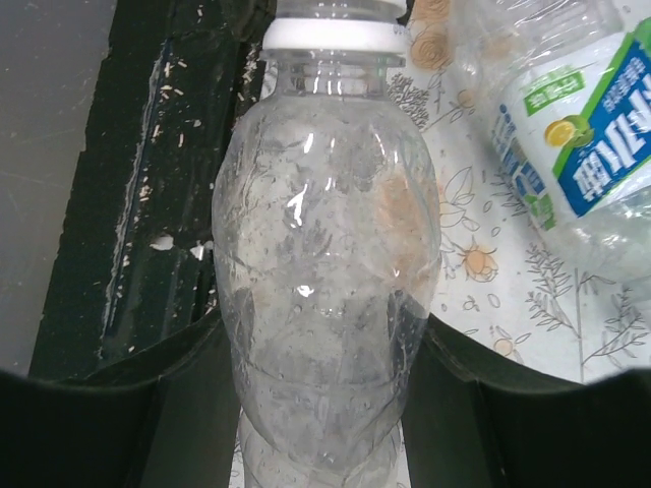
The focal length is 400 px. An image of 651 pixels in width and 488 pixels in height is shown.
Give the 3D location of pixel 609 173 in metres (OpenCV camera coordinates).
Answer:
(0.117, -0.031, 0.162)

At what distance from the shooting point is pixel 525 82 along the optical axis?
18.2 cm

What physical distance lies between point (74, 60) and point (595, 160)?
379 mm

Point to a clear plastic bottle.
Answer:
[326, 254]

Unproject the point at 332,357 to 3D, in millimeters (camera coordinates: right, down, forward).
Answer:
(1, 23, 84)

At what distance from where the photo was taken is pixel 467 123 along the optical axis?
245mm

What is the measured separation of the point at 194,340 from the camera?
0.096m

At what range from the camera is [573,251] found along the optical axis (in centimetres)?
18.3

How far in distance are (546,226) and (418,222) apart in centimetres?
13.8

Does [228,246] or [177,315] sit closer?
[228,246]

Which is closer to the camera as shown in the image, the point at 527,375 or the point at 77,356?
the point at 527,375

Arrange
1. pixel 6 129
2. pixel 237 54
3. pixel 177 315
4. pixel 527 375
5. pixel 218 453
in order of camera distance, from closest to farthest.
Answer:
pixel 527 375
pixel 218 453
pixel 177 315
pixel 237 54
pixel 6 129

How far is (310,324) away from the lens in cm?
8.3

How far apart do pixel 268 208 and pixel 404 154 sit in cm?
3.1

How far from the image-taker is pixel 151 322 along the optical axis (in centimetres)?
26.9

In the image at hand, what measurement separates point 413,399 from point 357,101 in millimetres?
78

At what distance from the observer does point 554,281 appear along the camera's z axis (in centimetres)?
21.6

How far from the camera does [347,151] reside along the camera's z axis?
0.081 meters
